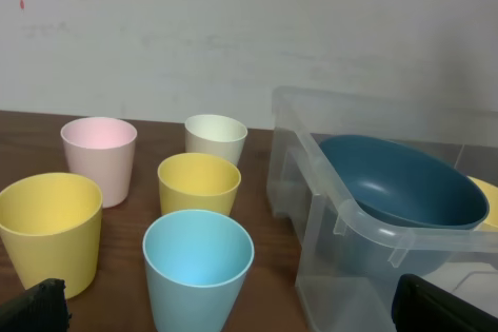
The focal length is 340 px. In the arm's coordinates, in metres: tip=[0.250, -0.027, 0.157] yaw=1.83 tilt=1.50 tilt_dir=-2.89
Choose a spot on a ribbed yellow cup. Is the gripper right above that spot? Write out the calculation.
Ribbed yellow cup: at (46, 209)
Spot straight below the gripper: below the picture
Error right in the picture ~ -0.135 m
Error up in the picture ~ 0.171 m
Picture right, in the arm's axes = (cos(yaw), sin(yaw)) = (cos(1.83), sin(1.83)) = (-0.256, 0.967)
Picture up, in the arm's axes = (-sin(yaw), cos(yaw)) = (-0.967, -0.256)
Move = error right * picture right + error up * picture up = -0.135 * (-0.256, 0.967) + 0.171 * (-0.967, -0.256) = (-0.131, -0.174) m
Target = tip + move = (0.250, -0.027) + (-0.131, -0.174) = (0.119, -0.201) m
Length of the move = sqrt((-0.131)**2 + (-0.174)**2) = 0.218 m
Lined up (within 0.02 m)? 0.218 >= 0.02, so no
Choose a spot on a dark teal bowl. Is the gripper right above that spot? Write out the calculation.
Dark teal bowl: at (406, 188)
Spot straight below the gripper: below the picture
Error right in the picture ~ 0.235 m
Error up in the picture ~ 0.274 m
Picture right, in the arm's axes = (cos(yaw), sin(yaw)) = (cos(1.83), sin(1.83)) = (-0.256, 0.967)
Picture up, in the arm's axes = (-sin(yaw), cos(yaw)) = (-0.967, -0.256)
Move = error right * picture right + error up * picture up = 0.235 * (-0.256, 0.967) + 0.274 * (-0.967, -0.256) = (-0.325, 0.157) m
Target = tip + move = (0.250, -0.027) + (-0.325, 0.157) = (-0.075, 0.130) m
Length of the move = sqrt((-0.325)**2 + 0.157**2) = 0.361 m
Lined up (within 0.02 m)? 0.361 >= 0.02, so no
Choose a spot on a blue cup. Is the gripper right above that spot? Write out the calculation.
Blue cup: at (198, 246)
Spot straight below the gripper: below the picture
Error right in the picture ~ -0.001 m
Error up in the picture ~ 0.144 m
Picture right, in the arm's axes = (cos(yaw), sin(yaw)) = (cos(1.83), sin(1.83)) = (-0.256, 0.967)
Picture up, in the arm's axes = (-sin(yaw), cos(yaw)) = (-0.967, -0.256)
Move = error right * picture right + error up * picture up = -0.001 * (-0.256, 0.967) + 0.144 * (-0.967, -0.256) = (-0.139, -0.038) m
Target = tip + move = (0.250, -0.027) + (-0.139, -0.038) = (0.111, -0.065) m
Length of the move = sqrt((-0.139)**2 + (-0.038)**2) = 0.144 m
Lined up (within 0.02 m)? 0.144 >= 0.02, so no
